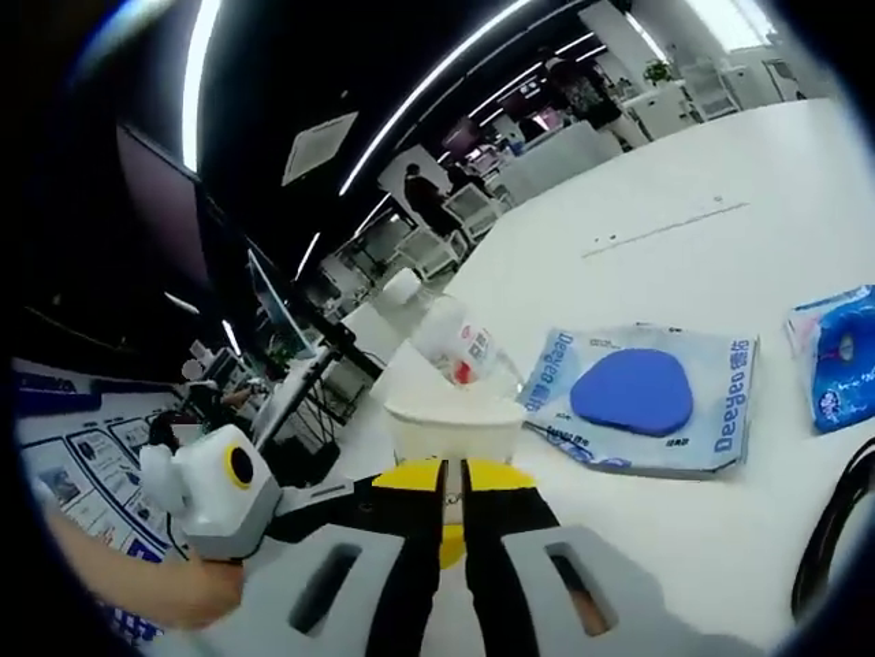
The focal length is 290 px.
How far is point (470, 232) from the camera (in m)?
3.028
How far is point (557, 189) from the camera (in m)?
0.851
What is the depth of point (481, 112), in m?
4.158
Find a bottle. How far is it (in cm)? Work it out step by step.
Pixel: (435, 320)
Opposite edges: (431, 362), (471, 318)
Size in the image = sqrt((471 - 431)^2 + (362 - 318)^2) = 59 px
Real size: about 5.4 cm
Distance = focal length * real size / size in the image = 290 * 5.4 / 59 = 26.5 cm
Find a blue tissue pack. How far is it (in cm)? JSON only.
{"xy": [603, 444], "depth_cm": 18.4}
